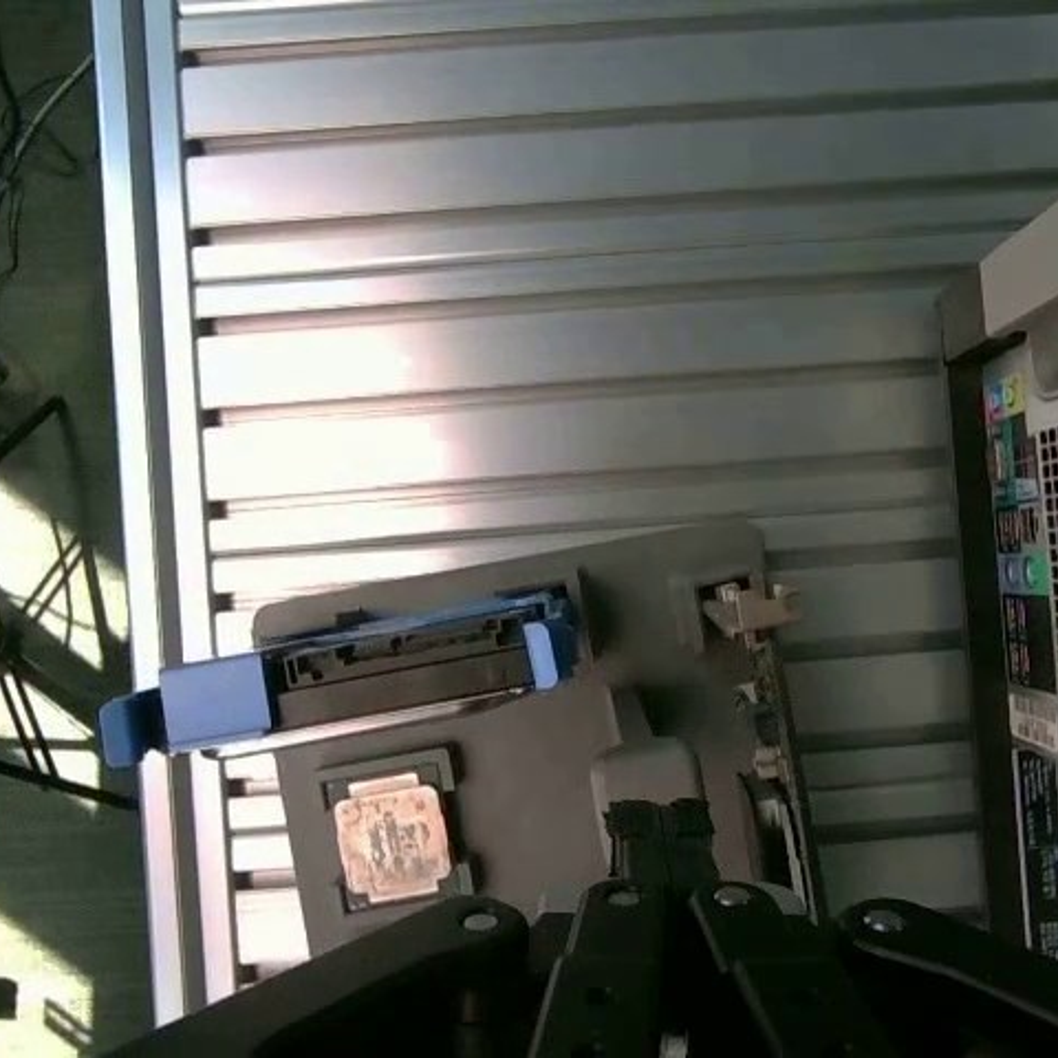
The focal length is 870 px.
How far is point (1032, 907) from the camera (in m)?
0.355
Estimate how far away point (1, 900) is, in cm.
119.4
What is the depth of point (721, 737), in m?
0.364
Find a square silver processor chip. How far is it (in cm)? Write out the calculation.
Location: (393, 838)
Edges: (383, 779), (402, 897)
Apparent size = sqrt((402 - 383)^2 + (897 - 779)^2) = 120 px
Physical size: about 4.8 cm
Depth = focal length * physical size / apparent size = 870 * 4.8 / 120 = 34.8 cm
